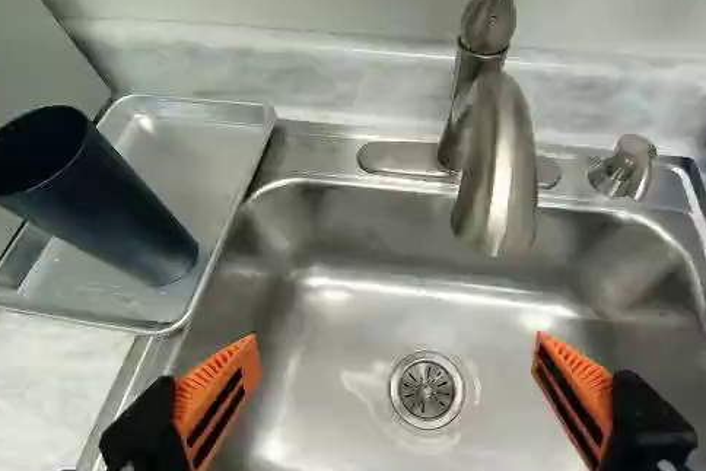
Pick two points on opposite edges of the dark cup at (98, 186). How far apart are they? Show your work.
Physical size ≈ 8.2 cm
Edge pixels: (67, 241), (117, 154)
Size in the image = √((117 - 67)² + (241 - 154)²) = 100 px
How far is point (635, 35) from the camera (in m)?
0.391
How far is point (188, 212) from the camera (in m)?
0.425
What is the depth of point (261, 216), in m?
0.456
